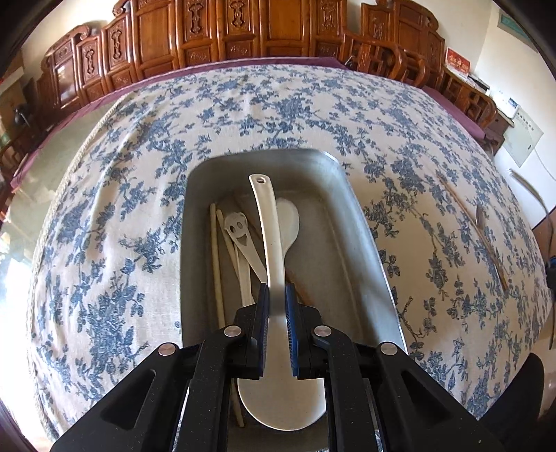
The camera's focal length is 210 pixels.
Question: Which of the open grey metal tin at 351,223 and the white spoon at 269,223 is at the front, depth-wise?
A) the white spoon
B) the open grey metal tin
Answer: A)

Question: Which of these is closer to the viewer: point 207,144 or point 155,379?
A) point 155,379
B) point 207,144
Answer: A)

Question: What's the depth of point 270,232 in this frame?
A) 25 centimetres
B) 12 centimetres
Answer: B)

